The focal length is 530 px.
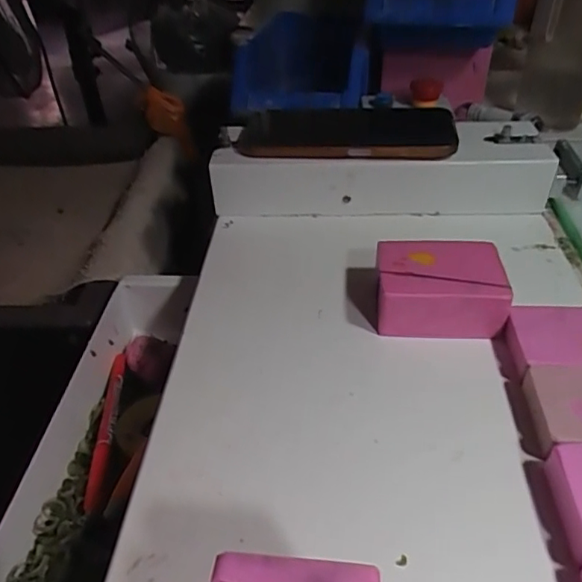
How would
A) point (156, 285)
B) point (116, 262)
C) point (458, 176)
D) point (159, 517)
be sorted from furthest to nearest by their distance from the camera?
point (116, 262)
point (156, 285)
point (458, 176)
point (159, 517)

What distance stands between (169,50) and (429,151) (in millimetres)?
706

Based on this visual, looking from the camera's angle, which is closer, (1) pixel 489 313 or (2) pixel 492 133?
(1) pixel 489 313

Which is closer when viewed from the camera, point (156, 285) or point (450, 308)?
point (450, 308)

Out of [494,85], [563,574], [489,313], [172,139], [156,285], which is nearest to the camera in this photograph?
[563,574]

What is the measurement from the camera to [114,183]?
2.339 ft

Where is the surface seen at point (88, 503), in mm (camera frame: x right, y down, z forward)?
(-121, 127, 315)

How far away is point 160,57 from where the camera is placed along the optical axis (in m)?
0.935

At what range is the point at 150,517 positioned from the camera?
23.4 centimetres

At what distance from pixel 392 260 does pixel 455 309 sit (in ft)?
0.152

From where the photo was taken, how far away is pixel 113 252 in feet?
1.689

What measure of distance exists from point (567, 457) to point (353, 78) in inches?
17.01

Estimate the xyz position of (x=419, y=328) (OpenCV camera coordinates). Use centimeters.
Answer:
(7.4, 2.2, 30.4)

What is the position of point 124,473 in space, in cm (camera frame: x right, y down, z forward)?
(-10.5, 11.5, 33.1)

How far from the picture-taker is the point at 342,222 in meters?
0.411

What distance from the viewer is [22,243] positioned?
61.2 cm

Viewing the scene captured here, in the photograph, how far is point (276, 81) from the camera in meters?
0.720

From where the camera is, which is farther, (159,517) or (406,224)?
(406,224)

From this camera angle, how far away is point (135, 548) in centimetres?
22.6

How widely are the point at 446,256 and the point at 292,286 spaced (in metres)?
0.106

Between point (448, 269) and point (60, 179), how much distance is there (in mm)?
632

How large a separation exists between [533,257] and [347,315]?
140 mm

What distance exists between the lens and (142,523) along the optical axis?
232 mm
